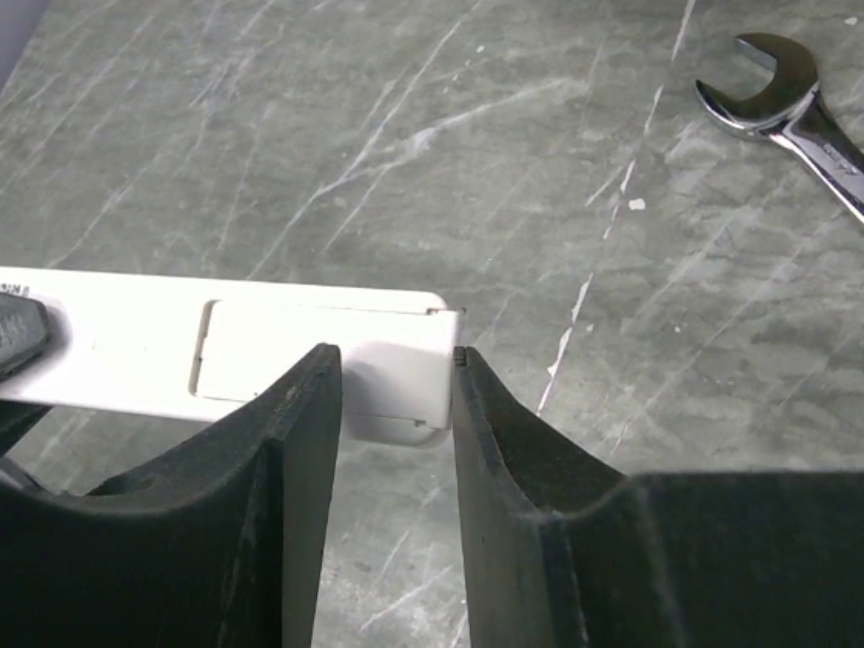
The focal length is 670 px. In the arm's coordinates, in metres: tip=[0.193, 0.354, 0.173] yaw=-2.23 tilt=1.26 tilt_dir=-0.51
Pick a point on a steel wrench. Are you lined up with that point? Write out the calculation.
Steel wrench: at (784, 117)
Going straight down, the gripper lands at: (398, 361)
Error right in the picture ≈ 0.106 m
Error up in the picture ≈ 0.128 m
Picture right, in the arm's axes = (cos(yaw), sin(yaw)) = (cos(-2.23), sin(-2.23)) = (-0.612, -0.790)
Picture up, in the arm's axes = (-sin(yaw), cos(yaw)) = (0.790, -0.612)
Move = error right × picture right + error up × picture up = 0.106 × (-0.612, -0.790) + 0.128 × (0.790, -0.612) = (0.036, -0.162) m
Goal = tip + move = (0.193, 0.354) + (0.036, -0.162) = (0.229, 0.192) m
Distance to move = √(0.036² + (-0.162)²) = 0.166 m
Lined up (within 0.02 m)? 0.166 ≥ 0.02, so no
